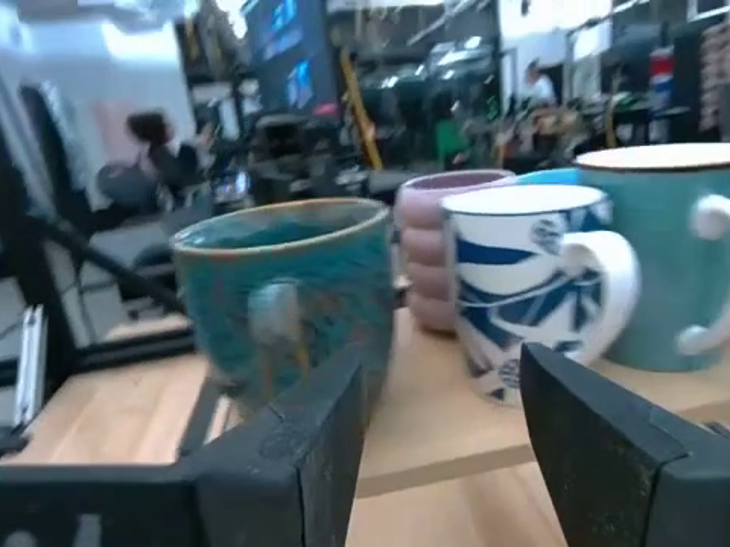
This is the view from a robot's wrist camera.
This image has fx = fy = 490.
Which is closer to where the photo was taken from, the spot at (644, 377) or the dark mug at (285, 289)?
The dark mug at (285, 289) is closer.

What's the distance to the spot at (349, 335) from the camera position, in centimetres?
21.3 centimetres from the camera.

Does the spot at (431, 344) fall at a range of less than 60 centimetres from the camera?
yes

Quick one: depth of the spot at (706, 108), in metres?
Close to 3.835 metres.

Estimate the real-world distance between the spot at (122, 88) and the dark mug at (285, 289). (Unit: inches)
Somewhere around 193.3 inches.

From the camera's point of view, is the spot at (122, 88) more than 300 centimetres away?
yes

